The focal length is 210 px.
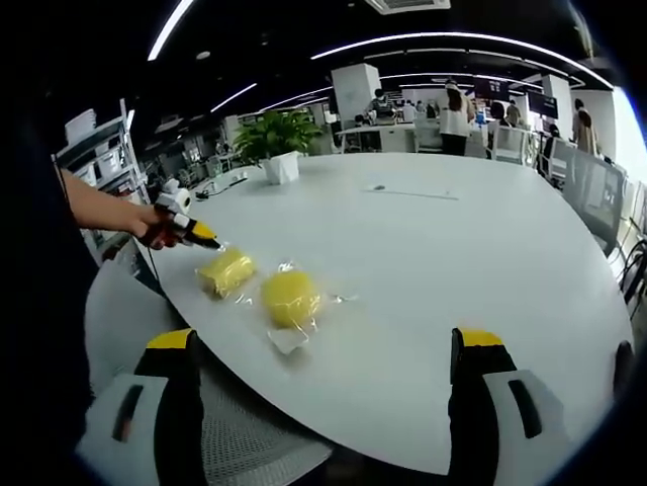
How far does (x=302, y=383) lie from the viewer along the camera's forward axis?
0.635ft

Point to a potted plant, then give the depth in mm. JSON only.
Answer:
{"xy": [275, 137], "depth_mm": 720}

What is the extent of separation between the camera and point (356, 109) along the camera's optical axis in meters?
5.049

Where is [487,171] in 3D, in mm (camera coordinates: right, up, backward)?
(649, 266, -636)

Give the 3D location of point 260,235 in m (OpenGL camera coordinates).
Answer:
(-0.161, 0.008, -0.514)

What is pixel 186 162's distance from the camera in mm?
4893

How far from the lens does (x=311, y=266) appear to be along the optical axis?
0.370m

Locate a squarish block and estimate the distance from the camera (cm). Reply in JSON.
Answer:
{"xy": [225, 271], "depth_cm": 33.8}

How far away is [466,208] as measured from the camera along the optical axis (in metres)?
0.435

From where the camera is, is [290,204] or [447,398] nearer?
[447,398]

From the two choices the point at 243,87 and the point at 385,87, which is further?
the point at 385,87

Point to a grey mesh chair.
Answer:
(253, 446)

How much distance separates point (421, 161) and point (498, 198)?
1.554 ft

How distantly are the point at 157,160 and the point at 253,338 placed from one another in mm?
6404

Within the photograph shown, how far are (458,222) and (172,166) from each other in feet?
21.335

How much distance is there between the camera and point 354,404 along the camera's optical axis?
0.535 ft

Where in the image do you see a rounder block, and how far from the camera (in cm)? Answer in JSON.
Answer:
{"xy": [290, 297], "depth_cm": 25.8}

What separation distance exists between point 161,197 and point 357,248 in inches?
16.96

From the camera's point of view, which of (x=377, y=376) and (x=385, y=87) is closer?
(x=377, y=376)

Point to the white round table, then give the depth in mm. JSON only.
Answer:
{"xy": [454, 263], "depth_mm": 297}

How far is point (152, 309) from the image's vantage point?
0.991 ft

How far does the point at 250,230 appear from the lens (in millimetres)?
553
